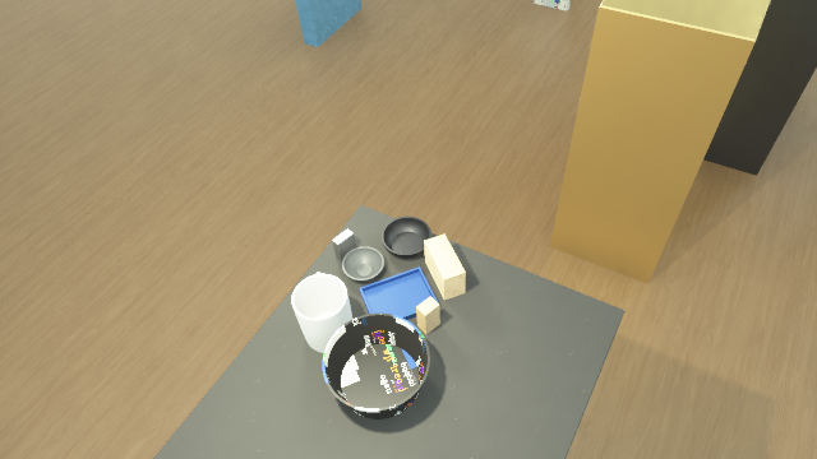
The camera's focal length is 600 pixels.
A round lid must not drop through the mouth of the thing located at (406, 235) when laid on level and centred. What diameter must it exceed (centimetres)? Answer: 9.8 cm
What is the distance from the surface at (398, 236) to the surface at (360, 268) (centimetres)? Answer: 11.3 cm
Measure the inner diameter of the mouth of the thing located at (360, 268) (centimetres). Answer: 7.8 cm
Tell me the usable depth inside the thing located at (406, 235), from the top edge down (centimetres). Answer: 2.9 cm
